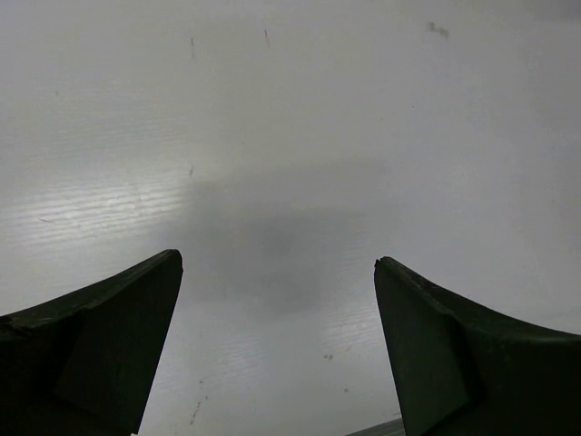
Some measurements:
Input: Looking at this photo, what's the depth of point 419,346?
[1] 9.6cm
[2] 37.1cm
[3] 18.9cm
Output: 1
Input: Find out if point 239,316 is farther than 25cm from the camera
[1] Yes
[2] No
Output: 1
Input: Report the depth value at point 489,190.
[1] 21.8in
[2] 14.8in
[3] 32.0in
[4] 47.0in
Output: 2
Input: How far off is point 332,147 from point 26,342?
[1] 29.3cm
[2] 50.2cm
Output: 1
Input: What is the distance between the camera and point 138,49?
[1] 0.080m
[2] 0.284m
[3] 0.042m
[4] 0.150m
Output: 2
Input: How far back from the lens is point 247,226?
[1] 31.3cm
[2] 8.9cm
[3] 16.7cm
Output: 1
